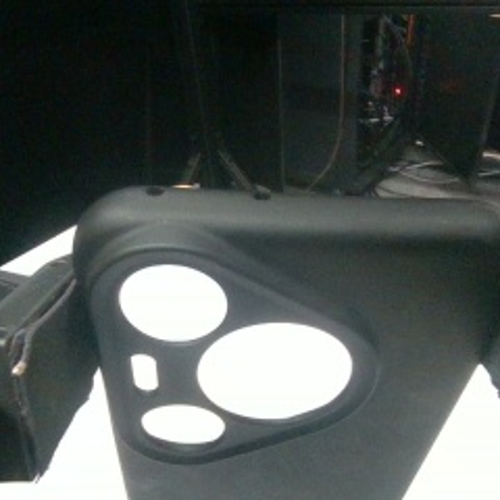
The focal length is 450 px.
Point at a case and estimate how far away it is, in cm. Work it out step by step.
Position in the image: (301, 344)
Opposite edges: (98, 343), (486, 343)
Apparent span = 486 - 98 = 388 px
True span ≈ 7.0 cm
Distance = focal length × true span / apparent span = 450 × 7.0 / 388 = 8.1 cm
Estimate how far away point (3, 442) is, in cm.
7.0
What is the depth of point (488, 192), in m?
1.763
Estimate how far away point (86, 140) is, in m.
1.279
